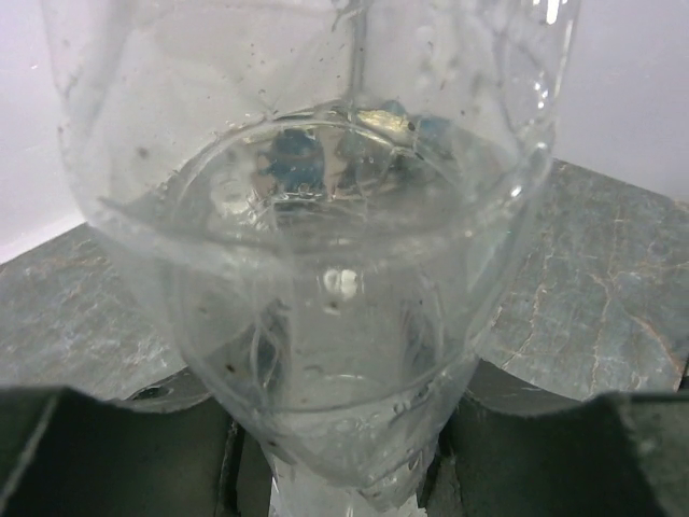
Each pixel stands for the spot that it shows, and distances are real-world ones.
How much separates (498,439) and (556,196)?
65.7cm

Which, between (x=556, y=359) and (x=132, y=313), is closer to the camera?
(x=556, y=359)

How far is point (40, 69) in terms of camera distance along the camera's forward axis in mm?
504

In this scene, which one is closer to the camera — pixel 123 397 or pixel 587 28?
pixel 123 397

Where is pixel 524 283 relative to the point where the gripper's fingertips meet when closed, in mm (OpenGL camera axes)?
(212, -10, -358)

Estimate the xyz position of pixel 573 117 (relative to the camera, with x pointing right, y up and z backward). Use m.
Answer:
(0.372, 0.237, -0.698)

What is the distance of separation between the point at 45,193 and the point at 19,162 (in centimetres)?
5.1

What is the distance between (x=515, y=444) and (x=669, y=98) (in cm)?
75.2

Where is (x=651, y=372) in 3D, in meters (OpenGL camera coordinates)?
(0.303, -0.113, -0.420)

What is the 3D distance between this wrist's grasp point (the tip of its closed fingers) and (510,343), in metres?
0.351

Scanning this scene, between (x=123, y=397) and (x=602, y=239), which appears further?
(x=602, y=239)

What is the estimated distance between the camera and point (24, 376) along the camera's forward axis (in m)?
0.422

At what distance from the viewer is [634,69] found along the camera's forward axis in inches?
24.03

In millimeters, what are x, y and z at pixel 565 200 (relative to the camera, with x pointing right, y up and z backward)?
(321, 89, -626)

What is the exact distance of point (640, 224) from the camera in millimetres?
586

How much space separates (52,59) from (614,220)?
2.504ft

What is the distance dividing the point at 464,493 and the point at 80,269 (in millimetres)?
582

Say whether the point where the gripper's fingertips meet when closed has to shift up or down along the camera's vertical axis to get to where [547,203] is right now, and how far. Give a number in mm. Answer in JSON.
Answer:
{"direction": "up", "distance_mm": 103}

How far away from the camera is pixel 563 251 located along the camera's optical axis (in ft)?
1.793

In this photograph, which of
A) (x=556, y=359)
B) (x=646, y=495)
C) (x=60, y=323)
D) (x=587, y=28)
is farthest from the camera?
(x=587, y=28)

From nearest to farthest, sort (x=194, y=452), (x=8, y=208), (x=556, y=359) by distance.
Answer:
(x=194, y=452) < (x=556, y=359) < (x=8, y=208)

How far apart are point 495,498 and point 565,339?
440 millimetres

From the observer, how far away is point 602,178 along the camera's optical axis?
668 mm

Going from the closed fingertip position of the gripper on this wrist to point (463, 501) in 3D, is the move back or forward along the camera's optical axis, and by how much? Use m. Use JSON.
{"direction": "back", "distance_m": 0.072}

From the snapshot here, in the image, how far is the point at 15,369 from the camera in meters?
0.427

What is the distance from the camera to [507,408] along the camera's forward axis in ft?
0.210

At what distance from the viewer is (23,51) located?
0.485 m
